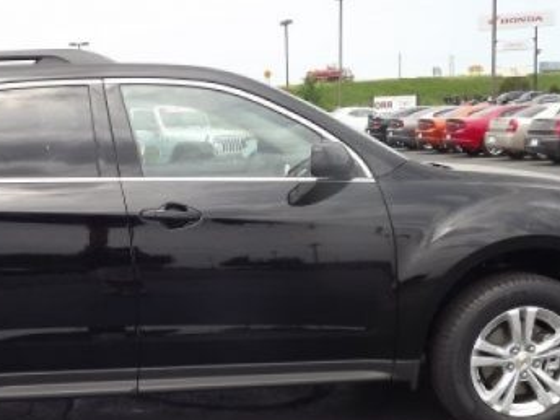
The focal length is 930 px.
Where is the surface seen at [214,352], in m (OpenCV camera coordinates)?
(-0.29, 0.63, 4.08)

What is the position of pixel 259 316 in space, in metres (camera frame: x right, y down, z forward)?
(-0.09, 0.47, 4.10)

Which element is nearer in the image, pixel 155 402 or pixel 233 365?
pixel 233 365

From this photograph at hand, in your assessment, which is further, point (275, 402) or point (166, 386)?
point (275, 402)

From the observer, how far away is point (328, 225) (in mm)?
4177

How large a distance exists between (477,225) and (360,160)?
23.6 inches

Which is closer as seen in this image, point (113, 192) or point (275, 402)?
point (113, 192)

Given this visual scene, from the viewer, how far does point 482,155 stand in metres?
28.6

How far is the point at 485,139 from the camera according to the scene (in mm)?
25974

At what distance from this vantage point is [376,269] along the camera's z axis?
4.22 metres

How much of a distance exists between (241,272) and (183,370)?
0.51 m

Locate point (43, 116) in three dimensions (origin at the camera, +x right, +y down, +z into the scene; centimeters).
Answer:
(-105, -42, 409)

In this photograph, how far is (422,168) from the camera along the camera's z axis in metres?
4.49

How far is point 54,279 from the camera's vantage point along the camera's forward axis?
3907mm

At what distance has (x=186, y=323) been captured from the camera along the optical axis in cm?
403

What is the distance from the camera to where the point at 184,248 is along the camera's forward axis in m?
4.02

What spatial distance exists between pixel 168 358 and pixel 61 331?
49 cm

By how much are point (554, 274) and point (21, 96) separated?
266 centimetres

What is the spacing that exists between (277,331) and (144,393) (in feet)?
2.15

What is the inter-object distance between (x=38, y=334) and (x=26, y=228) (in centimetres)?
46

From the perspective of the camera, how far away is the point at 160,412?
191 inches
